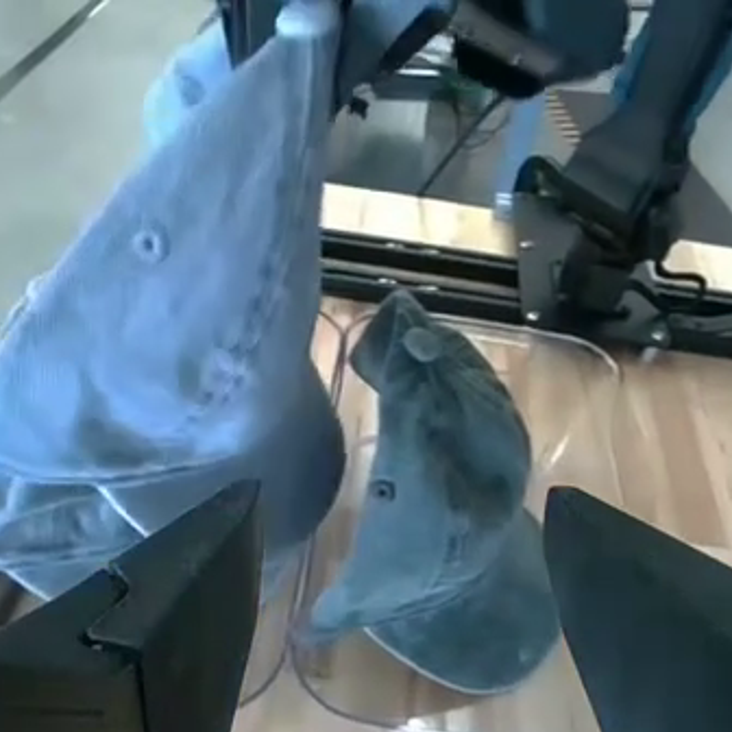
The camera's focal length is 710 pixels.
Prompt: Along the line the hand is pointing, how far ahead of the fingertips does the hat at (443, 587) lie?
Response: 16.5 cm.

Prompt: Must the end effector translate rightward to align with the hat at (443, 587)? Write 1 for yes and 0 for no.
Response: 1

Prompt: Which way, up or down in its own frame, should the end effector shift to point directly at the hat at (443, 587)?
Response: Down.

